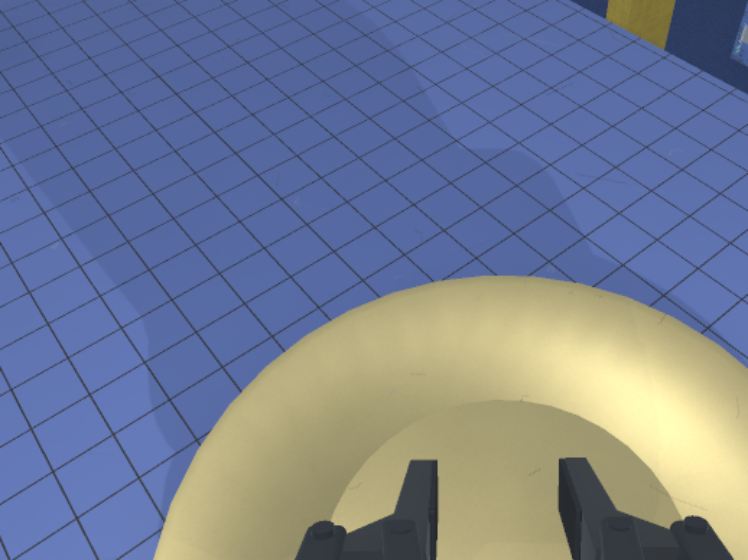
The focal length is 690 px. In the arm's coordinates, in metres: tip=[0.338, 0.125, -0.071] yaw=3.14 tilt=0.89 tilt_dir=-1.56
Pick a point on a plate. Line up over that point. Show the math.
Plate: pixel (497, 451)
Spot straight below the gripper: (497, 495)
Offset right in the image ≈ 0.000 m
Offset up in the image ≈ 0.013 m
Image right, in the arm's axes = (cos(yaw), sin(yaw)) = (cos(3.14), sin(3.14)) = (-1.000, 0.002)
Image up, in the arm's axes = (-sin(yaw), cos(yaw)) = (-0.002, -1.000)
Move = offset right × image right + offset up × image up = 0.000 × (-1.000, 0.002) + 0.013 × (-0.002, -1.000) = (0.000, -0.013) m
Target = tip + move = (0.338, 0.125) + (0.000, -0.013) = (0.338, 0.112) m
Length of the move = √(0.000² + (-0.013)²) = 0.013 m
Lined up before the move (within 0.02 m)? 0.013 < 0.02, so yes
